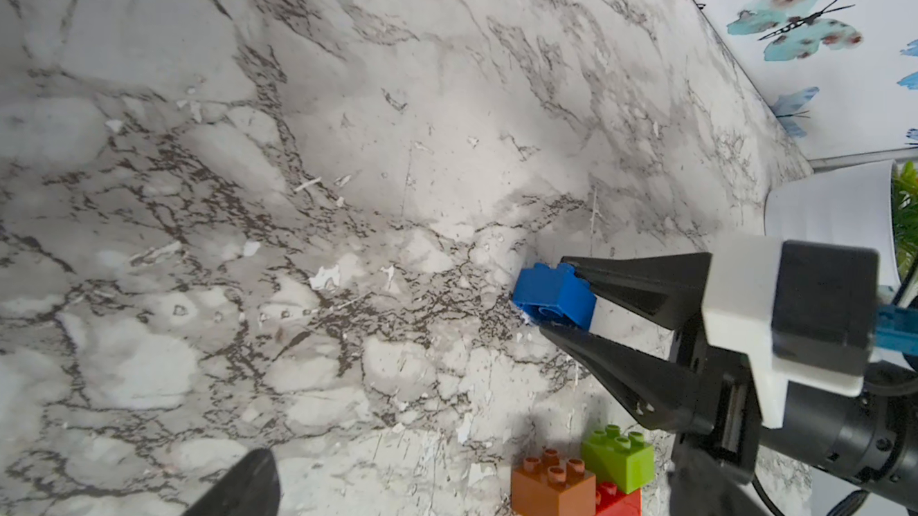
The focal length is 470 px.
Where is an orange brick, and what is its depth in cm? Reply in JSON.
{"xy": [551, 483], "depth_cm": 23.4}
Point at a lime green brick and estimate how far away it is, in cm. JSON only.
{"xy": [620, 457], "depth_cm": 26.7}
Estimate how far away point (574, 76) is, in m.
0.31
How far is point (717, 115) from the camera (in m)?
0.48
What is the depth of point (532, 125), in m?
0.28
